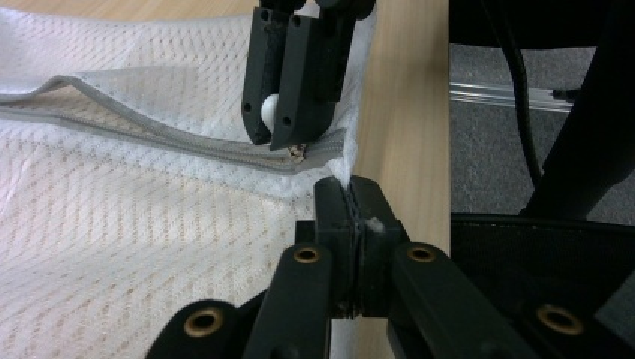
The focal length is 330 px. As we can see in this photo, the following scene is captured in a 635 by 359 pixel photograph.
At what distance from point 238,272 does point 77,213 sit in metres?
0.074

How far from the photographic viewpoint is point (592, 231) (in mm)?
259

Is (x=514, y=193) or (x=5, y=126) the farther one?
(x=514, y=193)

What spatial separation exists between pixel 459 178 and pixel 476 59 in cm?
62.0

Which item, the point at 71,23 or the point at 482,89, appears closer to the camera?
the point at 71,23

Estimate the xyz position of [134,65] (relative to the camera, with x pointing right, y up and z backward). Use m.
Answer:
(-0.104, 0.065, -0.182)

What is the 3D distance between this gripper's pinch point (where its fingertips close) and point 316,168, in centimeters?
2.4

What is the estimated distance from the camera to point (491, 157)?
1033 millimetres

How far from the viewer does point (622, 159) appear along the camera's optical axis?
249 millimetres

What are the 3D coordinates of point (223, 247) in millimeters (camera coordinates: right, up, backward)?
(-35, -25, -121)

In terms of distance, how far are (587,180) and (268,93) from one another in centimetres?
29.6

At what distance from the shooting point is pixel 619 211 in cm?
87.3

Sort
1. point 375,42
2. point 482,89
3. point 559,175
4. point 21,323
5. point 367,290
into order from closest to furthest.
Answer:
1. point 367,290
2. point 21,323
3. point 375,42
4. point 559,175
5. point 482,89

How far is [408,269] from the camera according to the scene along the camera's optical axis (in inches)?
2.53

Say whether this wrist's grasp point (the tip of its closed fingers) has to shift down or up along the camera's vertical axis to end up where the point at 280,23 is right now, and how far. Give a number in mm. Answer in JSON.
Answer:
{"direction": "up", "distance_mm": 57}

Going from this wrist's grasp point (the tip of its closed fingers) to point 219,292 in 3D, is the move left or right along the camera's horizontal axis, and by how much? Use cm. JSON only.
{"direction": "left", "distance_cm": 4.3}

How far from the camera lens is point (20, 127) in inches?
6.19

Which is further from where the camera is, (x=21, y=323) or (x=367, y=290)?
(x=21, y=323)

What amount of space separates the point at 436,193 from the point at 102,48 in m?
0.205

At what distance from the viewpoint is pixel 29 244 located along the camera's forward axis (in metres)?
0.124

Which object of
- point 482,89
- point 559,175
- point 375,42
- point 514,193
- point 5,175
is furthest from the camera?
point 482,89

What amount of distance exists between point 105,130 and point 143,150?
0.025 m

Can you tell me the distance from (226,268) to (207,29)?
0.156 meters

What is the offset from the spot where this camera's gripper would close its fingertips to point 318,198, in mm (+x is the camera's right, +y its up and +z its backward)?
(-9, 2, 21)

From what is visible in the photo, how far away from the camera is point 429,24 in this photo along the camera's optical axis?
20.4cm

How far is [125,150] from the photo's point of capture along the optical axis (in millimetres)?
148

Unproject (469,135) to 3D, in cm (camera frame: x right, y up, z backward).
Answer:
(51.0, 14.9, -108.9)
